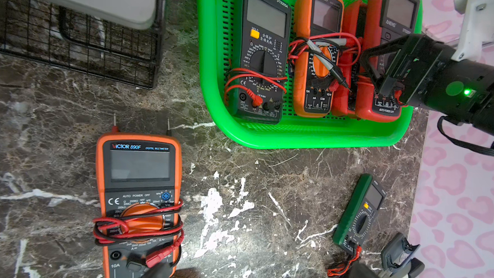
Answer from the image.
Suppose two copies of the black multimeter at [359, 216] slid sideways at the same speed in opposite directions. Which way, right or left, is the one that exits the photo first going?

Right.

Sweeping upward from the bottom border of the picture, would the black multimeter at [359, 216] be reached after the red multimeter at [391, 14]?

No.

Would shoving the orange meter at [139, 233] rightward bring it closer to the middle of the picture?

Yes.

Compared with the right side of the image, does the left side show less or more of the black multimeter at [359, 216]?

Less.

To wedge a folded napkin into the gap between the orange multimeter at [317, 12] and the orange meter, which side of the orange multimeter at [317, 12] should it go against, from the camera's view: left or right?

Left.

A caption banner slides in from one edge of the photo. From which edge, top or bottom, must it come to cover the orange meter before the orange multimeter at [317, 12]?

Bottom.

